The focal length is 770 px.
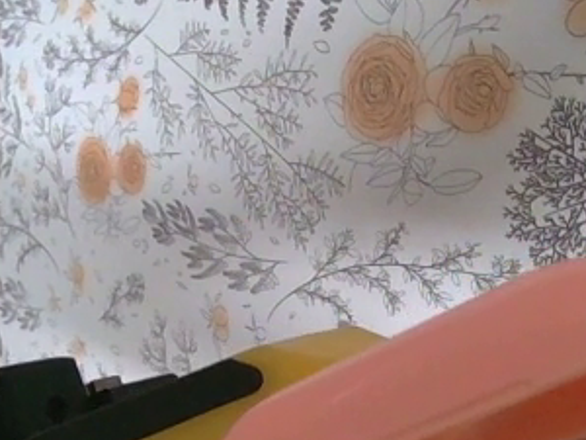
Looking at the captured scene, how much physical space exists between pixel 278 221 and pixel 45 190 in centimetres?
22.0

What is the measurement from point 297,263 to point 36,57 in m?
0.266

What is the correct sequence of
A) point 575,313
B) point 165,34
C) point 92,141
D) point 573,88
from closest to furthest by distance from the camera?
point 575,313 < point 573,88 < point 165,34 < point 92,141

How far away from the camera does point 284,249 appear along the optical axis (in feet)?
1.100

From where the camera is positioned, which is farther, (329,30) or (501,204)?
(329,30)

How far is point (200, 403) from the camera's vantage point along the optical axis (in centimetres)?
10.3

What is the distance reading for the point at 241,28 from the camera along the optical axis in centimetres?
35.1

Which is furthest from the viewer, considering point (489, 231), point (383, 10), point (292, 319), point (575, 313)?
point (292, 319)

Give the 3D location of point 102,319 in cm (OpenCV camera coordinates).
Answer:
(-11.3, 6.0, 44.9)

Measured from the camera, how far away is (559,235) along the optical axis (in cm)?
24.4

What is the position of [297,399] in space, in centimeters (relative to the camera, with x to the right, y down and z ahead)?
(0.1, 2.0, 8.2)

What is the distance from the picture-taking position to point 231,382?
10.3 cm

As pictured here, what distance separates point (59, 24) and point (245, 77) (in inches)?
7.11

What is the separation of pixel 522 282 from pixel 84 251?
1.356 ft

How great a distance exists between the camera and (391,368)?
0.251ft

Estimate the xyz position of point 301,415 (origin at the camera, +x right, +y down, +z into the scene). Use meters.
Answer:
(0.001, 0.021, 0.080)

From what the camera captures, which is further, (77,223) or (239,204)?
(77,223)

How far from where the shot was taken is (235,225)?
0.358 meters

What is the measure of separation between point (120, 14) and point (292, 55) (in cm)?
14.0

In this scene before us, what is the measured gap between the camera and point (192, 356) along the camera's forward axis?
1.269ft

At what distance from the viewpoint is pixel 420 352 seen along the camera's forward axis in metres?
0.076

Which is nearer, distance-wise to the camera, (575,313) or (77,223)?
(575,313)

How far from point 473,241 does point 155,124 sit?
0.199 m
